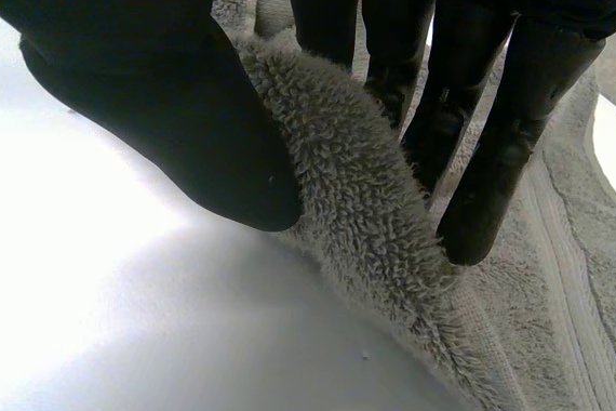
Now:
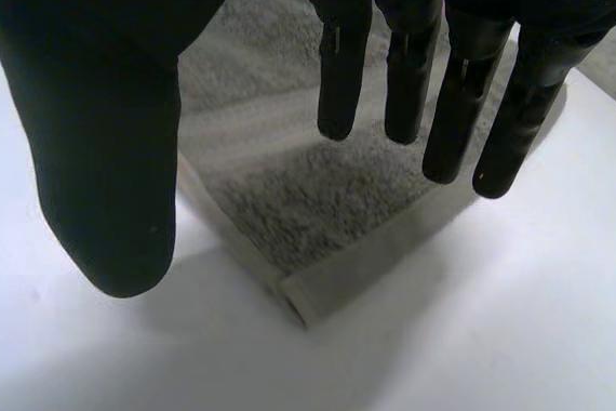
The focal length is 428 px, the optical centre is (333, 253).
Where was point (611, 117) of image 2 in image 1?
out of view
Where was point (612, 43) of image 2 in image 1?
out of view
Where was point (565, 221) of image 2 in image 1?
out of view
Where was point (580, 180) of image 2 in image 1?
out of view
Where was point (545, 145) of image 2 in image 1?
out of view
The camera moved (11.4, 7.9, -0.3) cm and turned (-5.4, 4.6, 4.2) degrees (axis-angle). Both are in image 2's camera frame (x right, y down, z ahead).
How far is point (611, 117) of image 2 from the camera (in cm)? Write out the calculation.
In image 1: out of view, so can't triangulate
Depth ~ 49.4 cm
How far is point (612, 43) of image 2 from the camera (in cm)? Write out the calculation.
In image 1: out of view, so can't triangulate
Depth ~ 52.7 cm
